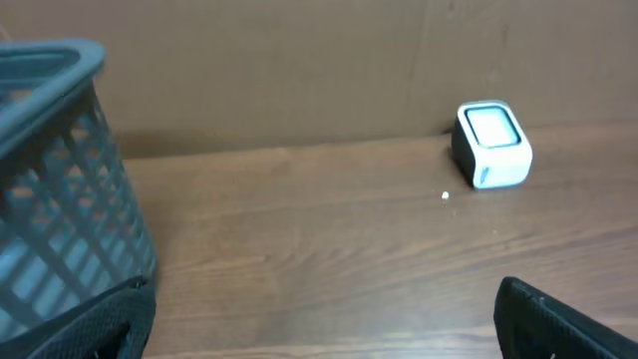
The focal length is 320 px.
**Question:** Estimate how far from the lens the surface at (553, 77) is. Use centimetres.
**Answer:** 56.9 cm.

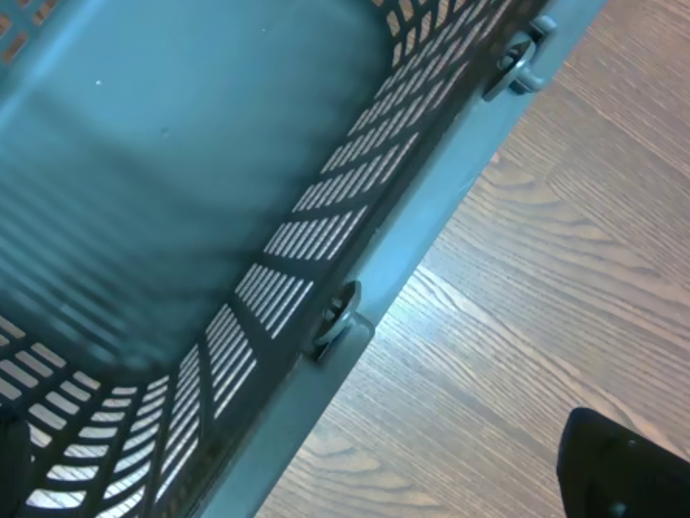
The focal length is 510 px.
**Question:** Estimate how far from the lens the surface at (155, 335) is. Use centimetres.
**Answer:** 39.7 cm.

